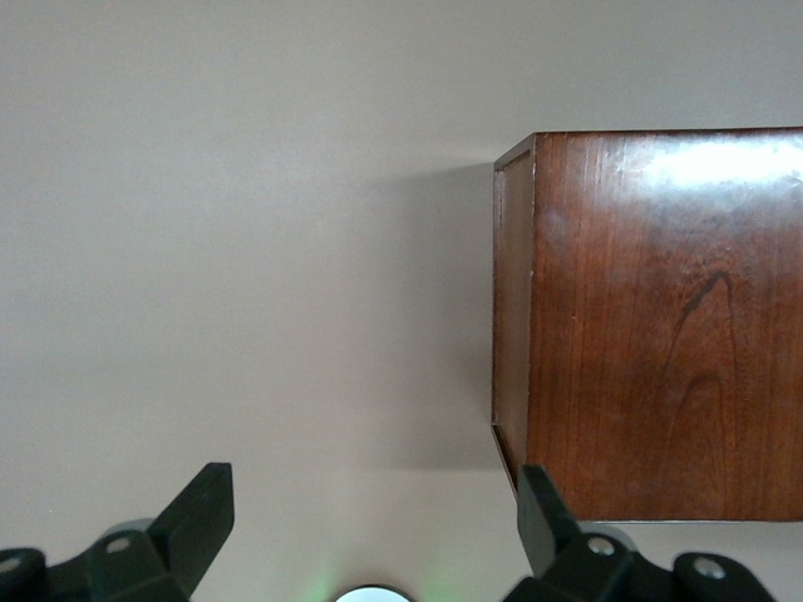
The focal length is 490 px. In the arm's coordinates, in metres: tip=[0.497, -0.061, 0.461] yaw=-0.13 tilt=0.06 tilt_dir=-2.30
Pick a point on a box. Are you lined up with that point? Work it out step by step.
Box: pixel (654, 326)
Where the gripper would land: (409, 305)
Offset right in the picture ≈ 0.212 m
Offset up in the picture ≈ 0.008 m (as if seen from straight overhead; perspective puts the point's pixel below the landing spot)
Picture right, in the arm's axes = (cos(yaw), sin(yaw)) = (cos(-0.13), sin(-0.13)) = (0.992, -0.130)
Picture up, in the arm's axes = (-sin(yaw), cos(yaw)) = (0.130, 0.992)
Move = offset right × picture right + offset up × picture up = 0.212 × (0.992, -0.130) + 0.008 × (0.130, 0.992) = (0.211, -0.020) m
Target = tip + move = (0.497, -0.061) + (0.211, -0.020) = (0.708, -0.081) m
Distance to move = √(0.211² + (-0.020)²) = 0.212 m
Lined up (within 0.02 m)? 0.212 ≥ 0.02, so no
